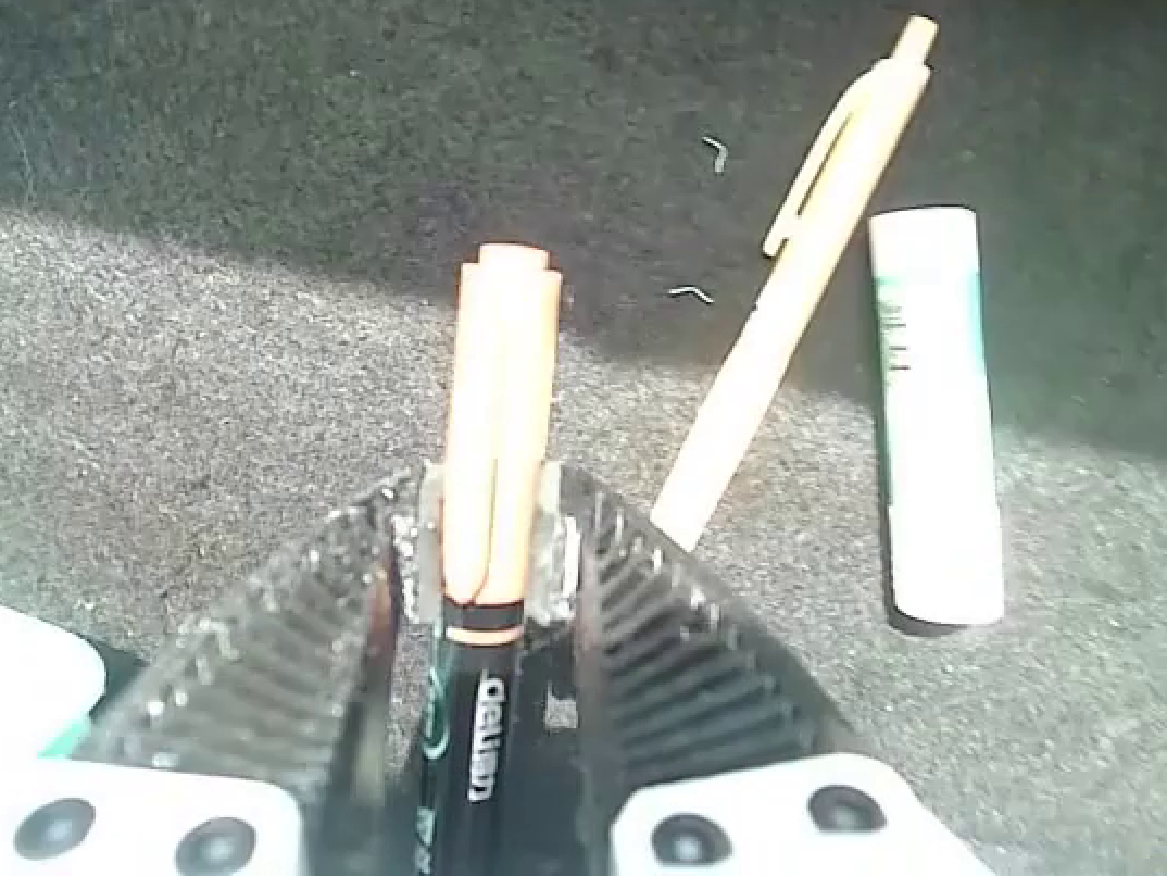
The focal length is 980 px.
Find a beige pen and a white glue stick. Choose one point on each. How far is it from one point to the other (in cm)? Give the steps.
Beige pen: pixel (839, 174), depth ≈ 21.5 cm
White glue stick: pixel (942, 483), depth ≈ 21.3 cm
Offset in the image plane ≈ 7.0 cm
Depth offset = 21.5 - 21.3 = 0.2 cm
Distance = sqrt(offset in the image plane^2 + depth offset^2) = sqrt(7.0^2 + 0.2^2) = 7.0 cm
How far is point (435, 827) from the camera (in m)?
0.14
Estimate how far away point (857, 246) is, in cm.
22.3
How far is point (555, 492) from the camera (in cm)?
13.5
